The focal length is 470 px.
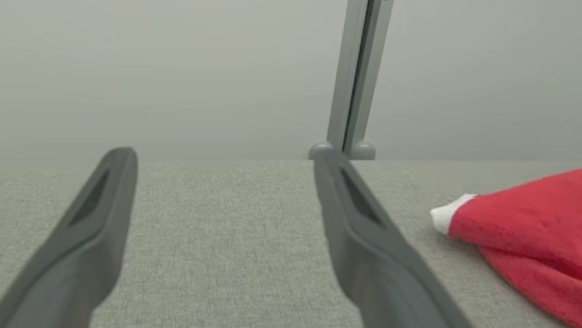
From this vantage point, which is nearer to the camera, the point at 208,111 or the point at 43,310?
the point at 43,310

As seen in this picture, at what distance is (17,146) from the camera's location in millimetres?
658

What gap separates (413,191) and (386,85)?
350mm

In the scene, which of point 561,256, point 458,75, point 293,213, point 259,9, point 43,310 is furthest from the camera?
point 458,75

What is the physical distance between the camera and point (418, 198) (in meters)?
0.396

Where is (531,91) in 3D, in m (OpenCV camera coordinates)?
(0.383, -0.117, 0.775)

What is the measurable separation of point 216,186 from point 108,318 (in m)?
0.159

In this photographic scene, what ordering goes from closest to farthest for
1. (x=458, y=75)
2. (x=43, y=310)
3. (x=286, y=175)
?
1. (x=43, y=310)
2. (x=286, y=175)
3. (x=458, y=75)

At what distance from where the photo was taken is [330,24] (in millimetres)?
658

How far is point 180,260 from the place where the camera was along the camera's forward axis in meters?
0.296

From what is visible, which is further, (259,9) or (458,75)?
(458,75)

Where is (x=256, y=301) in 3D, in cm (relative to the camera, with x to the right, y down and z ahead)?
(-2.0, 7.9, 27.0)

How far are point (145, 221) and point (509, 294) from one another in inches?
9.50

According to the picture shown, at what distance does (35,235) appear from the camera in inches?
11.82

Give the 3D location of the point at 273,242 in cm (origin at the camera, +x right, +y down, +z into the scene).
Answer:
(-1.2, 5.4, 32.2)

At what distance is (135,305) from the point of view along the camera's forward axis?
25.8 cm

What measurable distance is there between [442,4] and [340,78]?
0.579ft

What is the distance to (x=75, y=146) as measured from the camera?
67.6 cm

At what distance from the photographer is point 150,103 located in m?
0.664

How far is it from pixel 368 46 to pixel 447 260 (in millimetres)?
442

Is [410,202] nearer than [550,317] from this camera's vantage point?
No

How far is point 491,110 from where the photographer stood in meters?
0.780

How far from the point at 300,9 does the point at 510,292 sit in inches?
18.20
